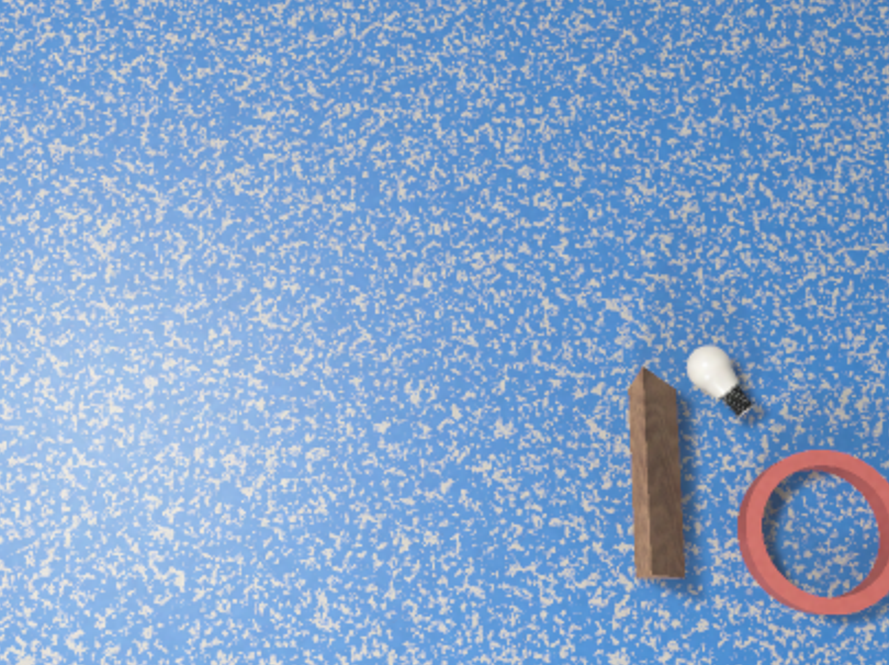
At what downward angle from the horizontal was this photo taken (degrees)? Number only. 76
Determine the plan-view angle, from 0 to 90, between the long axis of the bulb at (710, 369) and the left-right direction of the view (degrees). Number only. 53
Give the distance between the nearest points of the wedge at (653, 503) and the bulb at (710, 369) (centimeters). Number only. 1.1
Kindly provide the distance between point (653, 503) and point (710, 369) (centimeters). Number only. 9.9
